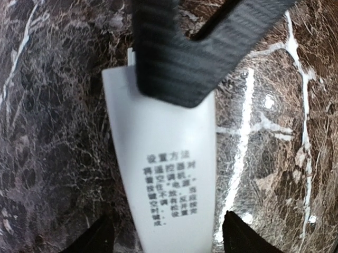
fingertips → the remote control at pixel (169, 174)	5.9 centimetres.
